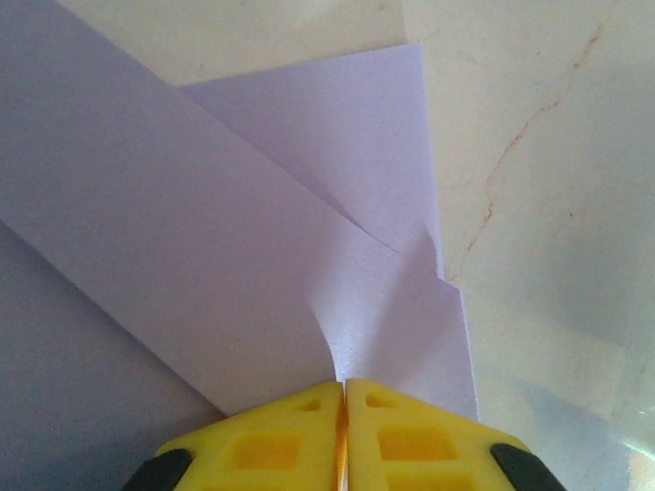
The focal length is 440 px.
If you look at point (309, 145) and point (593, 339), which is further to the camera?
point (593, 339)

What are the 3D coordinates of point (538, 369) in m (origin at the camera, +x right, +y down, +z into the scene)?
(0.071, 0.042, 0.147)

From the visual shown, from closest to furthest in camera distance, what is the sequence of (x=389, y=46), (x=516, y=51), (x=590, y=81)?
(x=389, y=46) → (x=516, y=51) → (x=590, y=81)

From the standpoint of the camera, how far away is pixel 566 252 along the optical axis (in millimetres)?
140

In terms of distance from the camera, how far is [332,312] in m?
0.088

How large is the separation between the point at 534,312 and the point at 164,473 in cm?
11.7

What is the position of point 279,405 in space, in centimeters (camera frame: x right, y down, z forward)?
(-0.9, 2.8, 7.8)

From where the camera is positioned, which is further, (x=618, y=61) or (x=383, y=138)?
(x=618, y=61)

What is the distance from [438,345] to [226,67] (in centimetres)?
8.2

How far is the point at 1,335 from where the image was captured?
0.186 ft

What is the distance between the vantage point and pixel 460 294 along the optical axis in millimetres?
112

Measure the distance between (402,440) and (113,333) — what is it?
48mm

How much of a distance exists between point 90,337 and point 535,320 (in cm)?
12.6

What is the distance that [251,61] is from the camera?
67 mm

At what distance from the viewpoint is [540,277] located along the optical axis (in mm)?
134

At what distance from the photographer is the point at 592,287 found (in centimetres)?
15.8

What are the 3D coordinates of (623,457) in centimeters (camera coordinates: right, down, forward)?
(15.3, 11.0, 22.5)

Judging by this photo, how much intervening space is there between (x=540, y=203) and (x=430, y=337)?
5.3 centimetres

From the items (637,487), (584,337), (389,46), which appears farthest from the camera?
(637,487)

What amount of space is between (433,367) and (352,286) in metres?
0.039

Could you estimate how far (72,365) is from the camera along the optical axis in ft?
0.205

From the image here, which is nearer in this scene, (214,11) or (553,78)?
(214,11)

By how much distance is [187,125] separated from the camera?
64 mm
